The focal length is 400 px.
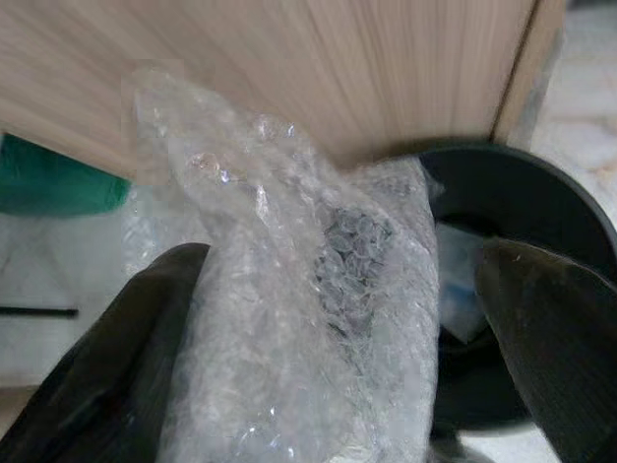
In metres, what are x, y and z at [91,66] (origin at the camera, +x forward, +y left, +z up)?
(0.287, 0.159, 0.121)

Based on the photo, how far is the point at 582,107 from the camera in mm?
627

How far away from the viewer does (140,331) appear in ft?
0.209

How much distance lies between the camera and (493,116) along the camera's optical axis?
37.4cm

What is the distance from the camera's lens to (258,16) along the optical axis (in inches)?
8.87

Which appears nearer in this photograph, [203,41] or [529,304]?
[529,304]

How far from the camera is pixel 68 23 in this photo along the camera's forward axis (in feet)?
0.769

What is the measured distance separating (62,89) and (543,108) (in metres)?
0.680

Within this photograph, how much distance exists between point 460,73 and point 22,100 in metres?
0.379

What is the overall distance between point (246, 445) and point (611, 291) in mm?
72

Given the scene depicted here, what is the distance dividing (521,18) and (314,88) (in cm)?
14.9

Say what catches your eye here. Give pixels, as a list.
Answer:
- black bin [536, 201]

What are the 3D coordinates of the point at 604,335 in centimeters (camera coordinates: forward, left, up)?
(6.2, -4.6, -1.6)

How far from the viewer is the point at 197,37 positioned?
9.71 inches

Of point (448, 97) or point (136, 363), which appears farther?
point (448, 97)

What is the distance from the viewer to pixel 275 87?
0.311 metres

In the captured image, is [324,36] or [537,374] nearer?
[537,374]

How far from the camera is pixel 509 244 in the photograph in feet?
0.297
